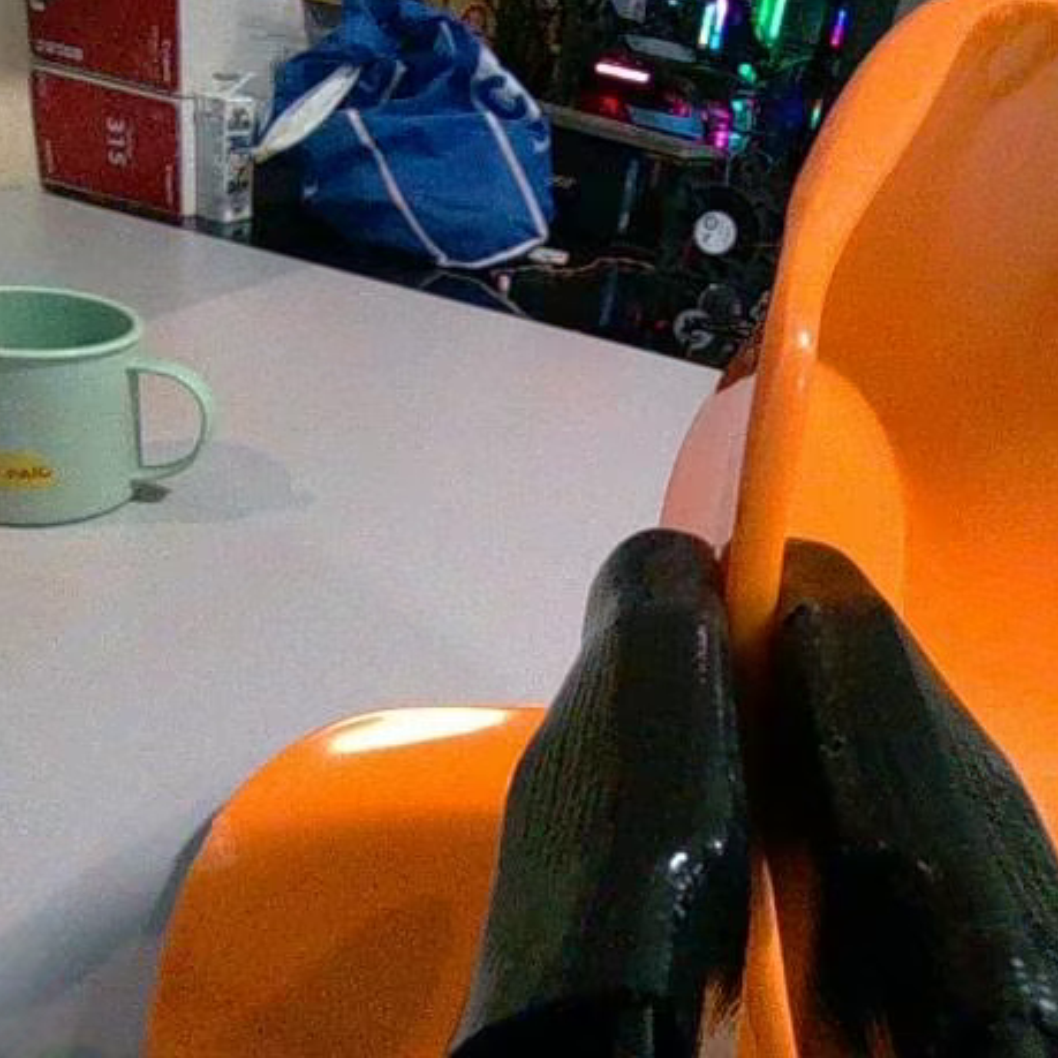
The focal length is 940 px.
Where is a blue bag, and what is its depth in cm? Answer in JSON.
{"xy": [432, 160], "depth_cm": 86.1}
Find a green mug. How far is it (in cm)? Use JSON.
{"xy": [26, 367], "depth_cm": 34.1}
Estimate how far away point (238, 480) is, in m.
0.434
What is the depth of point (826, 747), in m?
0.065
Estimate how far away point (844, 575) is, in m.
0.083
